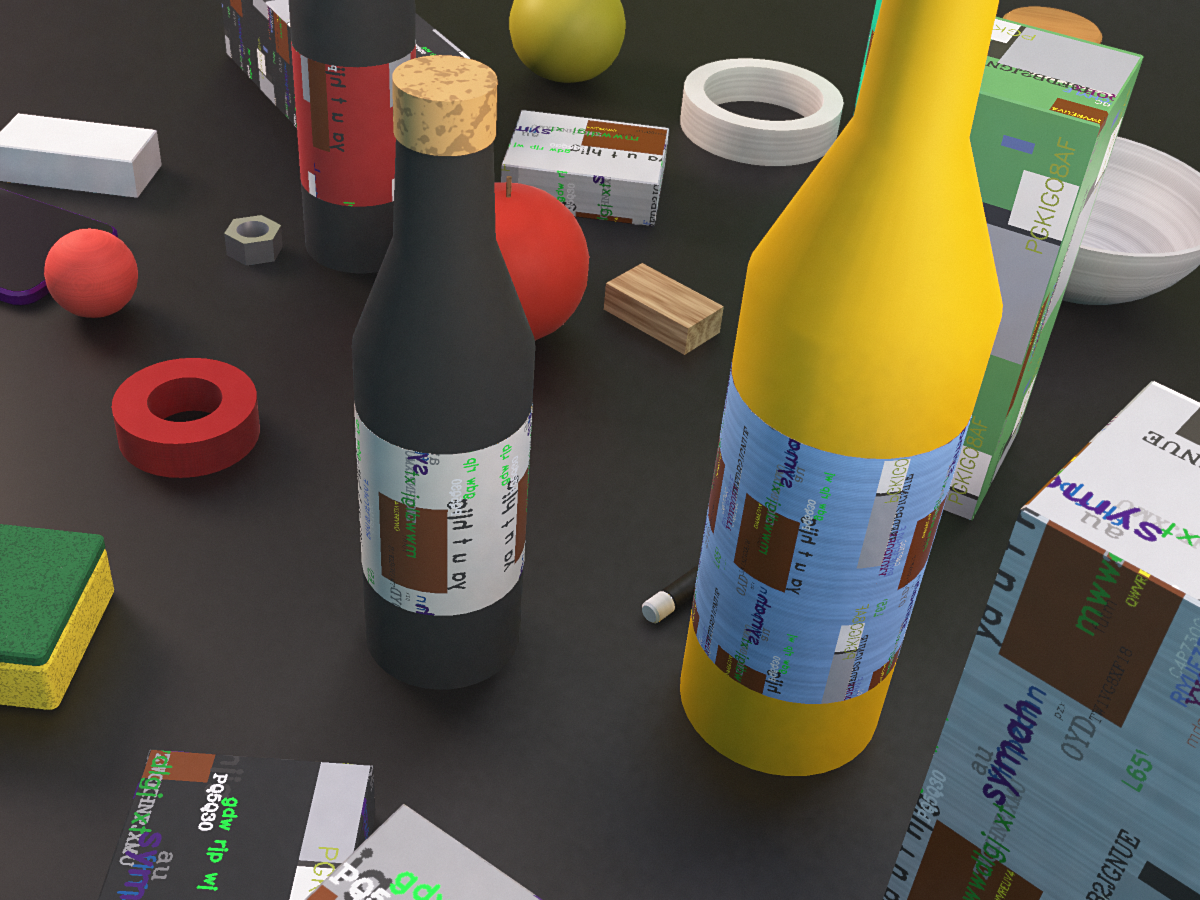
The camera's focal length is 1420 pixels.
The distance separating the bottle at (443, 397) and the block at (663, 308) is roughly 28.4 centimeters.
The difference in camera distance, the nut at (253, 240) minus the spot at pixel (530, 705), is 20.7 centimeters.
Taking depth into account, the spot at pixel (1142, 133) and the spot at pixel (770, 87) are 25.0 centimeters apart.
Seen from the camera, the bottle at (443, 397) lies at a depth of 44.3 centimeters.
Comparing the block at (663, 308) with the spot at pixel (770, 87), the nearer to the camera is the block at (663, 308).
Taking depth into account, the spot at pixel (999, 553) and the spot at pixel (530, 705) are 22.1 centimeters apart.
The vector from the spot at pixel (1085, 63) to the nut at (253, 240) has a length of 41.4 centimeters.
